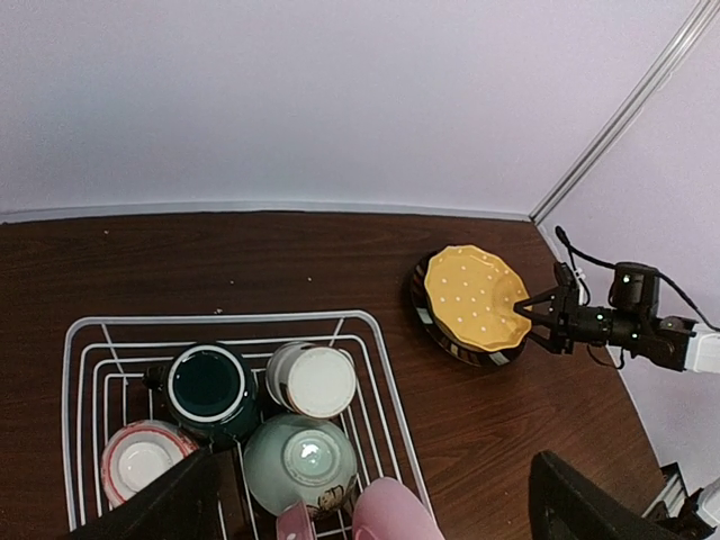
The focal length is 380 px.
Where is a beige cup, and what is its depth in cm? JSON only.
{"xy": [311, 379], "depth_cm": 32.3}
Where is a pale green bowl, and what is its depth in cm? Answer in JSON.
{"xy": [298, 458], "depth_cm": 30.7}
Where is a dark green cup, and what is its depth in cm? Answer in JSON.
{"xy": [208, 387], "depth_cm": 29.4}
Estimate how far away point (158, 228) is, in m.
0.49
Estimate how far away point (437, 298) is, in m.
0.56
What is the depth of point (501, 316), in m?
0.59
